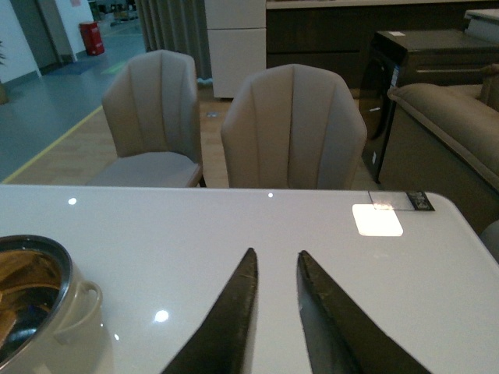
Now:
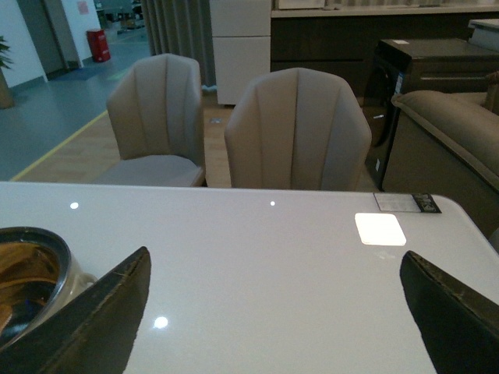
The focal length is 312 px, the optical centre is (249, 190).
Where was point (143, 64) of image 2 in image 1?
[137, 61]
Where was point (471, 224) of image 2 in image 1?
[464, 220]
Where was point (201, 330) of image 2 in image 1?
hidden
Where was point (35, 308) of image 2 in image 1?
[39, 314]
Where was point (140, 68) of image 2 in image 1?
[135, 65]
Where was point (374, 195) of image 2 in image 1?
[369, 193]
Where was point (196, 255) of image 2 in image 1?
[195, 257]
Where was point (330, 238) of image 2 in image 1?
[326, 237]
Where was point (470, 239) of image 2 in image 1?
[462, 236]
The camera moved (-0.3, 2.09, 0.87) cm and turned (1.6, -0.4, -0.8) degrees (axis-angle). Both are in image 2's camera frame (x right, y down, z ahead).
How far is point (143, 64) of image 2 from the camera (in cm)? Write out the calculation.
Same point in image 1: (137, 61)
Lens distortion: small
Corrected for the turn = (137, 61) rotated by (-1.6, 0.4, 0.8) degrees = (142, 70)
Parallax in y = 70 - 64 = 6 px, too small to triangulate
Estimated depth: about 129.1 cm
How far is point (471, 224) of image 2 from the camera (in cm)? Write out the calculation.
Same point in image 1: (464, 220)
Lens distortion: small
Corrected for the turn = (464, 220) rotated by (-1.6, 0.4, 0.8) degrees = (467, 232)
Parallax in y = 232 - 224 = 8 px, too small to triangulate
Estimated depth: about 67.5 cm
